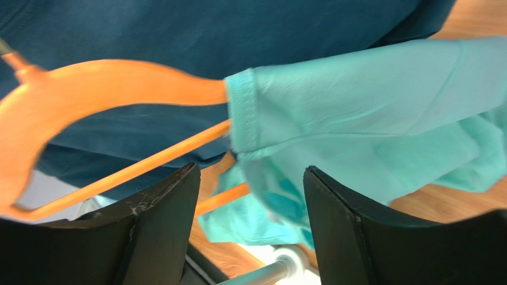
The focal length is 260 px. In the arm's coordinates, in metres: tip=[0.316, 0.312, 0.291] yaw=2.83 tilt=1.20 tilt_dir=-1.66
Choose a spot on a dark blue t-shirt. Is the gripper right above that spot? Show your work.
Dark blue t-shirt: pixel (214, 38)
Where the gripper would land: (249, 170)
Gap right in the image ≈ -0.019 m
Gap up in the image ≈ 0.089 m
Image right, in the arm's axes = (cos(yaw), sin(yaw)) = (cos(2.83), sin(2.83)) = (-0.952, 0.307)
Image up, in the arm's axes = (-sin(yaw), cos(yaw)) = (-0.307, -0.952)
Move = gap right × image right + gap up × image up = -0.019 × (-0.952, 0.307) + 0.089 × (-0.307, -0.952) = (-0.009, -0.091) m
Goal = tip + move = (0.316, 0.312) + (-0.009, -0.091) = (0.307, 0.221) m
Length of the move = √((-0.009)² + (-0.091)²) = 0.091 m
Lined up (within 0.02 m)? 0.091 ≥ 0.02, so no
